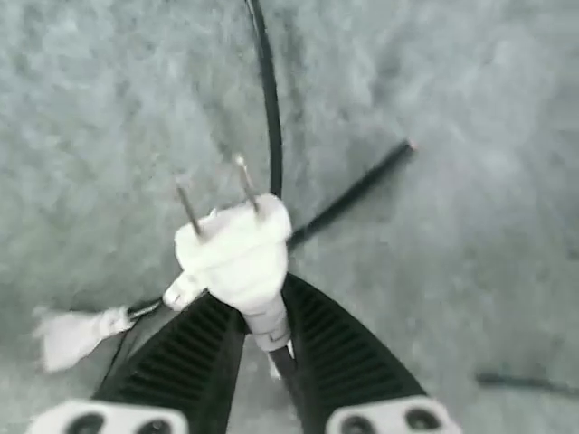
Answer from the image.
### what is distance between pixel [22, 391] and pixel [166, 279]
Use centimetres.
11.5 cm

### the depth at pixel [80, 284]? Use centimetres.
17.1 cm

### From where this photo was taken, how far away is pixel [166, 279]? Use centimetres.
16.6 cm

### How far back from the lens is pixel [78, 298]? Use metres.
0.174 m

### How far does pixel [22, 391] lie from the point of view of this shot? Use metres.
0.207 m

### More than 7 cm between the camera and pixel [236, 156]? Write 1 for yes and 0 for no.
1

